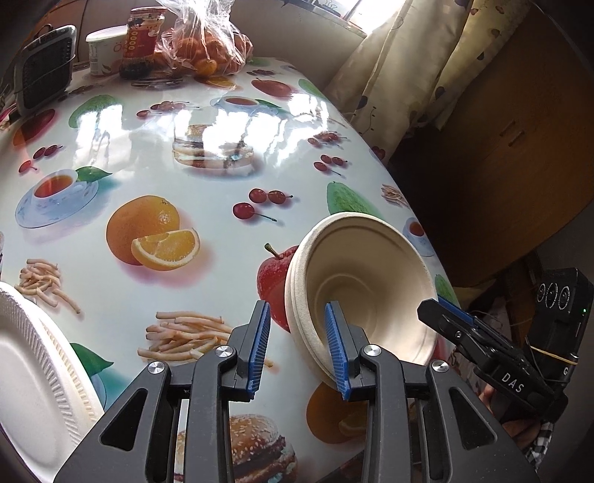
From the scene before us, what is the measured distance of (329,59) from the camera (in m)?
0.554

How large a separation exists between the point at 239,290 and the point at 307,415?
0.363ft

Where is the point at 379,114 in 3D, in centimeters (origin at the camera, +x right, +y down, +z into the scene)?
(21.8, -34.9, 48.9)

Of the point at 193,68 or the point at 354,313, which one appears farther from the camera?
the point at 193,68

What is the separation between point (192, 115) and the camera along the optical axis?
23.5 cm

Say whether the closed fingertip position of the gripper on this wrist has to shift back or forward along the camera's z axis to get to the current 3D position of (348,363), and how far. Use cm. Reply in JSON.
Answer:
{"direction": "back", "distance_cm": 5.7}

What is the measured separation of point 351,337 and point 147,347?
127 millimetres

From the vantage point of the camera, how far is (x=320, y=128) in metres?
0.341

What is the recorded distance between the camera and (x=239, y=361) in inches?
2.93

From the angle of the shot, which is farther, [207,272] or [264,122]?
[264,122]

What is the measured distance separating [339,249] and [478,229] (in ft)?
2.875

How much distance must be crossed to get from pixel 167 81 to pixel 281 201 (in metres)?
0.298

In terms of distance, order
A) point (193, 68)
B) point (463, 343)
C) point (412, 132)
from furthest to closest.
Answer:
point (412, 132)
point (193, 68)
point (463, 343)

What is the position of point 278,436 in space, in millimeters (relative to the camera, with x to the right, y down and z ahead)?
(-12, 134, 123)

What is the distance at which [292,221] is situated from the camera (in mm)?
222

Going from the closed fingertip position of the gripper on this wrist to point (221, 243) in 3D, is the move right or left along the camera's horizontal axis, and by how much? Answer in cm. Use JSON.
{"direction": "left", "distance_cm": 6.0}

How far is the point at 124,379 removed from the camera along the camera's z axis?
98 mm

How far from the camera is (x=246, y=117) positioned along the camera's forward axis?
0.913ft

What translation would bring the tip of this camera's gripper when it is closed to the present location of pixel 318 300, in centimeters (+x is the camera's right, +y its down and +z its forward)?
(1.8, 0.5, 4.4)

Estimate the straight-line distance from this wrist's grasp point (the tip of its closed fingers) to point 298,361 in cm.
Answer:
5.8

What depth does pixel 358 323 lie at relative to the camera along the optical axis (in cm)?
18.1

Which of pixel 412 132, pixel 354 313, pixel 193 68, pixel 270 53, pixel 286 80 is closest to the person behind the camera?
pixel 354 313

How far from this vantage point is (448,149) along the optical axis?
28.87 inches

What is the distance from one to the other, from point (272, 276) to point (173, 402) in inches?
5.17

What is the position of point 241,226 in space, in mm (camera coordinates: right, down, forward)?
(-47, -20, 194)

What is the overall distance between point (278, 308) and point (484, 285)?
0.995 m

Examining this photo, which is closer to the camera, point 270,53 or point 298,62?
point 270,53
